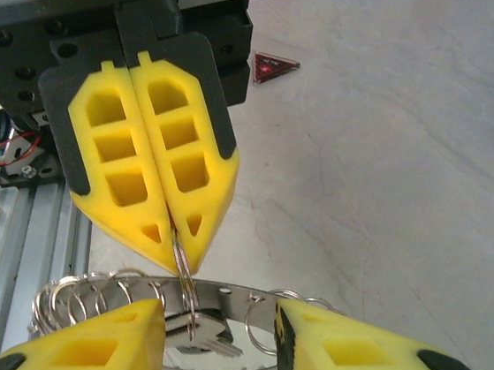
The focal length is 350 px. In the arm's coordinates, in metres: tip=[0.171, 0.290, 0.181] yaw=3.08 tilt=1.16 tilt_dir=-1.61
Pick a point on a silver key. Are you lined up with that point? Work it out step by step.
Silver key: at (205, 332)
Spot straight below the gripper: (222, 338)
Offset right in the image ≈ -0.005 m
Offset up in the image ≈ 0.003 m
Image right, in the arm's axes = (cos(yaw), sin(yaw)) = (cos(3.08), sin(3.08)) = (-0.998, 0.062)
Image up, in the arm's axes = (-sin(yaw), cos(yaw)) = (-0.062, -0.998)
Move = offset right × image right + offset up × image up = -0.005 × (-0.998, 0.062) + 0.003 × (-0.062, -0.998) = (0.005, -0.003) m
Target = tip + move = (0.171, 0.290) + (0.005, -0.003) = (0.176, 0.287) m
Length of the move = √(0.005² + (-0.003)²) = 0.006 m
Lined up (within 0.02 m)? 0.006 < 0.02, so yes
